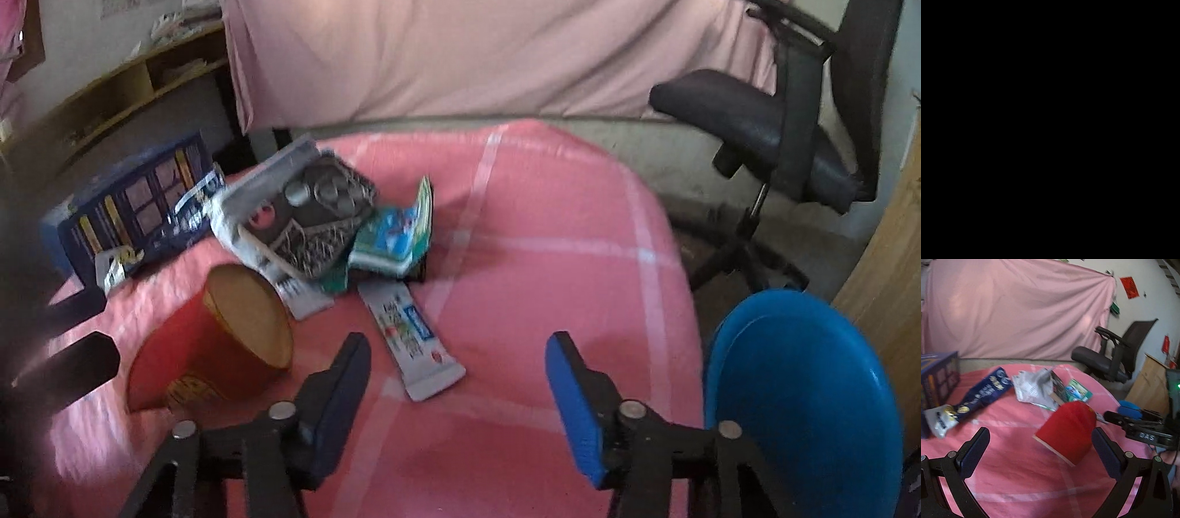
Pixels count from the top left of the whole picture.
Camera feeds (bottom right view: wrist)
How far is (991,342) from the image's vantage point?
37.26 inches

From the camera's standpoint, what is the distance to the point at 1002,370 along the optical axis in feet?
0.640

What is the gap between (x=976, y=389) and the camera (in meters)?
0.165

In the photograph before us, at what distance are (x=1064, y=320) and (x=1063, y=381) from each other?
0.953 meters

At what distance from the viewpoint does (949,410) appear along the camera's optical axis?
115 mm

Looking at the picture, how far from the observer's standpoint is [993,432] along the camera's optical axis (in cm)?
13.6

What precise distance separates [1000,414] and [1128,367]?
911 millimetres

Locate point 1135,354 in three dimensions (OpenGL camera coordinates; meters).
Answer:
(0.533, 0.211, -0.602)

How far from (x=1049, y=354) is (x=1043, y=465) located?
1.137 m

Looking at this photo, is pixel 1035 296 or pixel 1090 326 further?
pixel 1090 326

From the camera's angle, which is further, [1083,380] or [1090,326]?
[1090,326]

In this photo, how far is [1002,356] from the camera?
105.3 cm

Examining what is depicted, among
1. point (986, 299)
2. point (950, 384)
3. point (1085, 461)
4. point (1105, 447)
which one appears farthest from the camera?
point (986, 299)

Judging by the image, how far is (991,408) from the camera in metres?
0.167

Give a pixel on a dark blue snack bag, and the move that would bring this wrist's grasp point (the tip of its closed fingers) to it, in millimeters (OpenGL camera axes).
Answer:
[983, 394], offset (-90, 31, -38)

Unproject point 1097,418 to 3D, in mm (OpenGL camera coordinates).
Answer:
(89, -55, -213)

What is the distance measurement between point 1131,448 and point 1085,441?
0.124 m

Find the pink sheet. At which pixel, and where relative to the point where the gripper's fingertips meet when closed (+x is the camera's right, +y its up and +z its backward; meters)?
(1015, 315), offset (-0.274, 0.677, -0.760)

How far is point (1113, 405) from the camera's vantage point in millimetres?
274

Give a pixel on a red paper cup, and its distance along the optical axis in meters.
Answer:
(1069, 428), 0.134 meters
